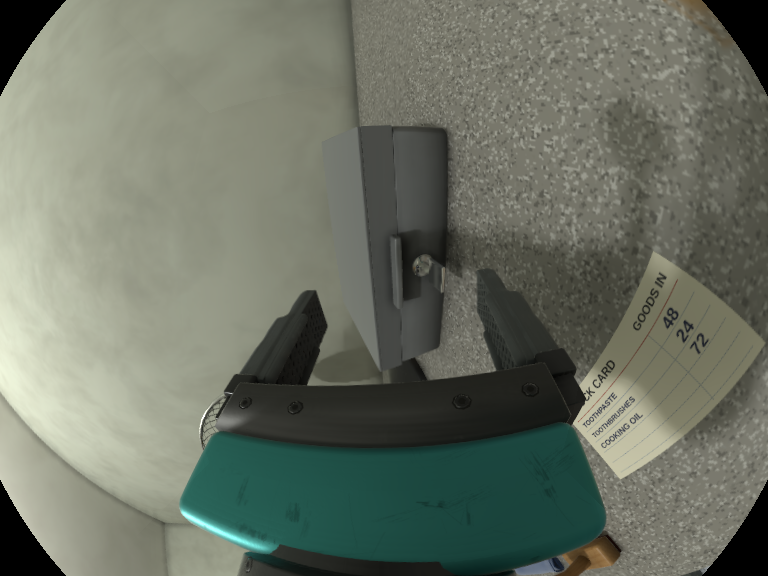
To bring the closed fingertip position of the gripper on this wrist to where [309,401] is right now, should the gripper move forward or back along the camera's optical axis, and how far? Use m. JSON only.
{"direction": "back", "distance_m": 0.090}

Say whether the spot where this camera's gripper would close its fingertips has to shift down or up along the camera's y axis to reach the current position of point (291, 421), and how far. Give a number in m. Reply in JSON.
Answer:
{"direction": "down", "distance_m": 0.027}

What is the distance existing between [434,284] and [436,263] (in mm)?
21

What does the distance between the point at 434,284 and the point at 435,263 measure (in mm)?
21

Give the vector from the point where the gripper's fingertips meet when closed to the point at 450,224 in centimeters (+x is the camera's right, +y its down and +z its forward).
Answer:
(5.4, -6.6, 7.7)

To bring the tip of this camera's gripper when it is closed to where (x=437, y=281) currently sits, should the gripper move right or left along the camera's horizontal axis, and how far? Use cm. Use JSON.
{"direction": "right", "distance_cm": 3.8}

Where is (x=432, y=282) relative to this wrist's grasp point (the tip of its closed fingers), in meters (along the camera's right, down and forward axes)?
(0.035, -0.012, 0.075)

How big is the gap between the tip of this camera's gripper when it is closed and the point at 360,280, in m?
0.117

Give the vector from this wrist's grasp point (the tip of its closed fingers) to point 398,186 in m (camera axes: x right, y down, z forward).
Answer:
(0.004, -0.089, 0.043)

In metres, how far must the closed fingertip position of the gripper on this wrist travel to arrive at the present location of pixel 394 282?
0.078

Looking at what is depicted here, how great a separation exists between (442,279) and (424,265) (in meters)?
0.030

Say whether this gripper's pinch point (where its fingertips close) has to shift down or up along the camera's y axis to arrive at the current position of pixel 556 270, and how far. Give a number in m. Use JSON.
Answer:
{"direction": "up", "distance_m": 0.018}

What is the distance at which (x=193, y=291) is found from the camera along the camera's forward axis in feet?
1.284

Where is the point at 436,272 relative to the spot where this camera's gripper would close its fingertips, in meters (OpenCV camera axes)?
(0.037, -0.020, 0.063)

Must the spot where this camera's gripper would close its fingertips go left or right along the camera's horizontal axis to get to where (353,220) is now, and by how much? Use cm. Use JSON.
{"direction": "left", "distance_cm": 3.6}

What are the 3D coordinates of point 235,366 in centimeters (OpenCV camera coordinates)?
(-33.3, 17.6, 49.6)

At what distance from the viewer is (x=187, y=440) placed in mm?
533

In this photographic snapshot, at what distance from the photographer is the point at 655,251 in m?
0.070

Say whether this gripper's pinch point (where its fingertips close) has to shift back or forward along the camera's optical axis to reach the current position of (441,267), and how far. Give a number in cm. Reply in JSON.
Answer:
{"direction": "forward", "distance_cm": 5.4}

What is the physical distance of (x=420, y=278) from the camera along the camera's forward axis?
0.248 m
